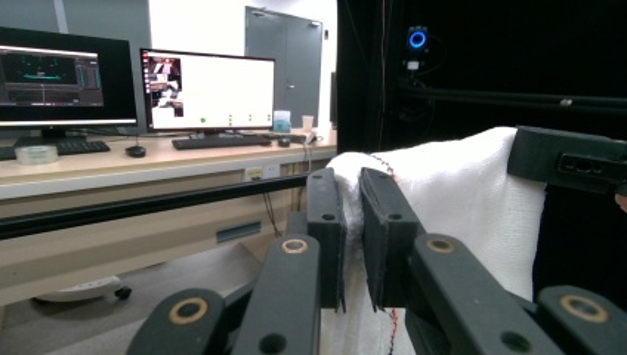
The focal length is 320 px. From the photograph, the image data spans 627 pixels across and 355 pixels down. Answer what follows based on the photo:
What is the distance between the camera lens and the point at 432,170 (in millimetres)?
144

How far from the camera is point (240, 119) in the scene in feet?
5.375

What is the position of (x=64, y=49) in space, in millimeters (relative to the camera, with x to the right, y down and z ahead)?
(-967, -497, 1232)

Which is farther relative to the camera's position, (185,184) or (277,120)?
(277,120)

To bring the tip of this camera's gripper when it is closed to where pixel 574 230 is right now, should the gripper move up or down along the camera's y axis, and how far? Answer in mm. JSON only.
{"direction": "down", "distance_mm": 144}

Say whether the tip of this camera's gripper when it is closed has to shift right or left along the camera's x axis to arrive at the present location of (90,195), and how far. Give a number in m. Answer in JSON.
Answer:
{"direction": "left", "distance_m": 0.740}

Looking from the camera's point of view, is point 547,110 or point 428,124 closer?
point 547,110

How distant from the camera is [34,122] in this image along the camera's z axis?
1241mm

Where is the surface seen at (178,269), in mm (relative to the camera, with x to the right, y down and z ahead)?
(-755, 512, 1777)

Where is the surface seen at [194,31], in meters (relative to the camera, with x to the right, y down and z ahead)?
(-1.394, -1.703, 3.723)

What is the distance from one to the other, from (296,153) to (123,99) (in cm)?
78.5

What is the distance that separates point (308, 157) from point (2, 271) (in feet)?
3.771

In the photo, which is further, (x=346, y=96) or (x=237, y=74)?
(x=237, y=74)

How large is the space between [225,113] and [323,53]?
150.81 inches

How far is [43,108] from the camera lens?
1245mm

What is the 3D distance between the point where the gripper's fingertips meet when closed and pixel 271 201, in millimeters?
1401

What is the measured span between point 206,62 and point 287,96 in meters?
3.483

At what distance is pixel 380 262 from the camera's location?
7.8 centimetres

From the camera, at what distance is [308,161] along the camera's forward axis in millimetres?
1528

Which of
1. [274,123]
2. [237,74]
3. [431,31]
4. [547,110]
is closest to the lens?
[547,110]

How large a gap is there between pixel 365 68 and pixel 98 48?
1082 mm

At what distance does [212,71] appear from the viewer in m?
1.507

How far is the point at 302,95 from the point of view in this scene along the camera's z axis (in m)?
5.022

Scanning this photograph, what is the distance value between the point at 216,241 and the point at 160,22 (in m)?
3.134

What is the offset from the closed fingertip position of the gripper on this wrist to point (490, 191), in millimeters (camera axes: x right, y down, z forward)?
(83, 0, 54)

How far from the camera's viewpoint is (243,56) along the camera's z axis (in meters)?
1.559

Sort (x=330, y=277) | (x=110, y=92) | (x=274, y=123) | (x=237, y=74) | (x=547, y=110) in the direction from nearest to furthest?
1. (x=330, y=277)
2. (x=547, y=110)
3. (x=110, y=92)
4. (x=237, y=74)
5. (x=274, y=123)
